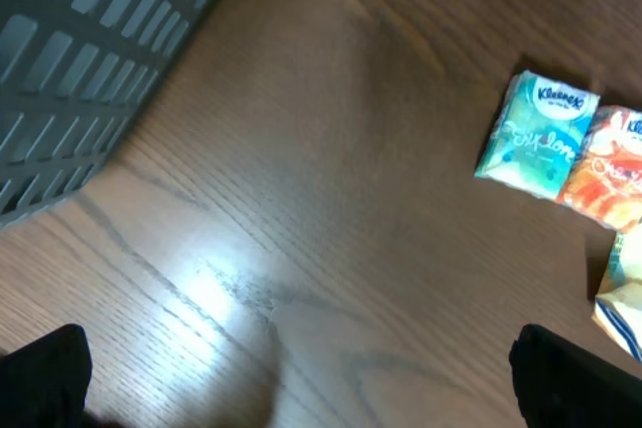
Measure the width of the teal packet located at (549, 109) from the image.
(A) 0.033 m
(B) 0.054 m
-> (B)
What's the depth of the teal packet located at (549, 109) in this frame?
(A) 0.067 m
(B) 0.575 m
(C) 0.138 m
(D) 0.281 m
-> (D)
